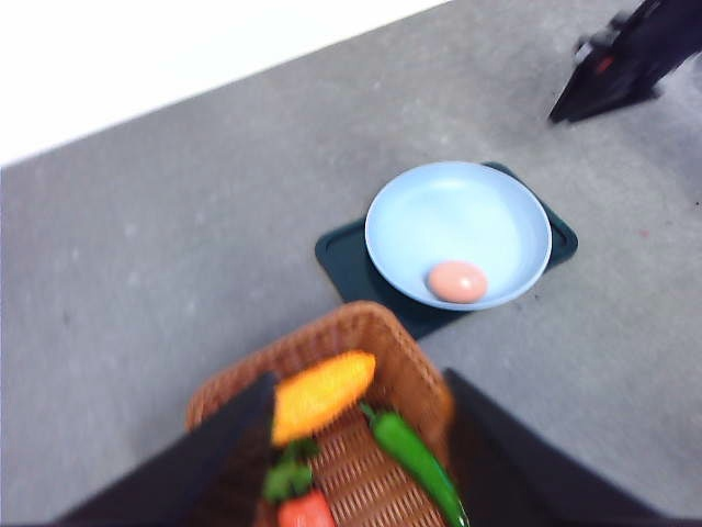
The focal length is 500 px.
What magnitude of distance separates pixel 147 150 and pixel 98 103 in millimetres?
94

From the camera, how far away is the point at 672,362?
0.499 m

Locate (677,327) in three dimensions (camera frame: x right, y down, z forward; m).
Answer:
(0.325, 0.068, 0.522)

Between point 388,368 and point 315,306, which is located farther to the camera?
point 315,306

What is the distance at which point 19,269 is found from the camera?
1.914ft

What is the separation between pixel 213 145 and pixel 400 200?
287 millimetres

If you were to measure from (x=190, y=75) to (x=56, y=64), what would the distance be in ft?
0.573

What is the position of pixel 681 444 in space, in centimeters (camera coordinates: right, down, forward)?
(28.7, 16.4, 45.3)

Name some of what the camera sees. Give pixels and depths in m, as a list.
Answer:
- basket (400, 363): 0.450 m
- egg (457, 281): 0.506 m

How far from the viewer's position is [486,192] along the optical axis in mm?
618

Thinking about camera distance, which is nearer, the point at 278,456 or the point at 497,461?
the point at 497,461

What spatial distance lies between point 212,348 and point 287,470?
0.175 m

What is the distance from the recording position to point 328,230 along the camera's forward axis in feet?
1.998

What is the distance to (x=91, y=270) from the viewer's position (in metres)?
0.580

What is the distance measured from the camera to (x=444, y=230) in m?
0.599

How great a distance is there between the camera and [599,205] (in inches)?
24.53

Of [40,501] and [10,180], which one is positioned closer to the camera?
[40,501]

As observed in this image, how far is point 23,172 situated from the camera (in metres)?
0.677
